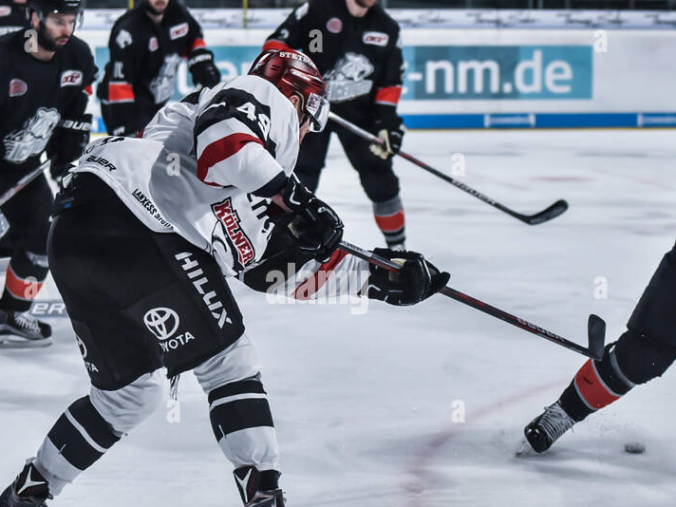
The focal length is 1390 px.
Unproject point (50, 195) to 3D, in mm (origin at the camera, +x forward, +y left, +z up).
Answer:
(4939, 1017, 206)

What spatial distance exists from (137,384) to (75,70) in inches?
84.4

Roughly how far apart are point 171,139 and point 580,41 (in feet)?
30.8

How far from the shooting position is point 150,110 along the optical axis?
6.64m

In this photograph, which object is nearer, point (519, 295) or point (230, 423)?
point (230, 423)

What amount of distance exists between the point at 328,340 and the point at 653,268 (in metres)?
2.00

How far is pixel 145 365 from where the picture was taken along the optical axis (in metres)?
2.80

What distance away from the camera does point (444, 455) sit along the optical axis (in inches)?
147

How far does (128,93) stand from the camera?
6405mm

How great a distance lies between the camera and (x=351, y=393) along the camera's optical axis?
171 inches

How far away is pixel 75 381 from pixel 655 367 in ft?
6.37

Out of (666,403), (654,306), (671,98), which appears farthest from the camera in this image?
(671,98)

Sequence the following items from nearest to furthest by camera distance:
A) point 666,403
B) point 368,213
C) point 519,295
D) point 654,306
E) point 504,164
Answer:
point 654,306
point 666,403
point 519,295
point 368,213
point 504,164

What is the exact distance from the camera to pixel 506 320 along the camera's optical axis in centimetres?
349

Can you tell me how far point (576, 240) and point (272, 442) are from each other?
446 centimetres

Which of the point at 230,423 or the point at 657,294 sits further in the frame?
the point at 657,294

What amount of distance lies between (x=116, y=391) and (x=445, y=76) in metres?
9.07

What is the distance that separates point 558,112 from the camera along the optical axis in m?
11.8

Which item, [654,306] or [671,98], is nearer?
[654,306]

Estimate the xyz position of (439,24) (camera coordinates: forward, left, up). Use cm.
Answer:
(1171, -84, 190)

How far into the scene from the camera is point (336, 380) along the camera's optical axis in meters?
4.52

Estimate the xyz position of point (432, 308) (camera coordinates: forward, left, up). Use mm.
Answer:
(5601, -380, -220)

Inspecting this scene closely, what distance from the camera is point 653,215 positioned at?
7861 millimetres
